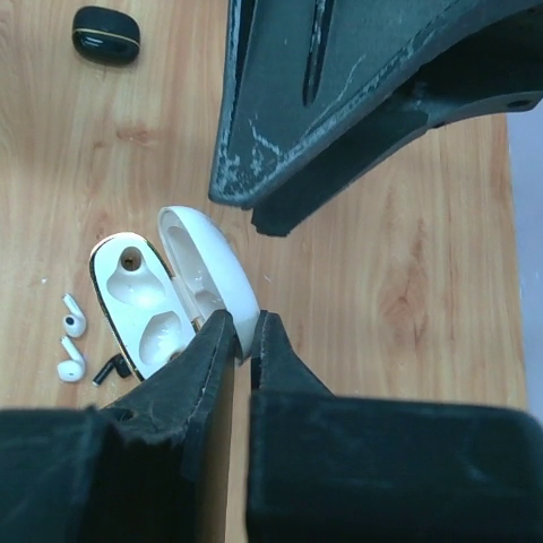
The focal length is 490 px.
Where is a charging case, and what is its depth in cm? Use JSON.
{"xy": [161, 299], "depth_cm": 15.0}
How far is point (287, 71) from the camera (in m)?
0.128
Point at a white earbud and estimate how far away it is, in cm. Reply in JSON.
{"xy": [74, 321], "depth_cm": 34.3}
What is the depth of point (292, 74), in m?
0.128
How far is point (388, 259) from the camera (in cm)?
46.8
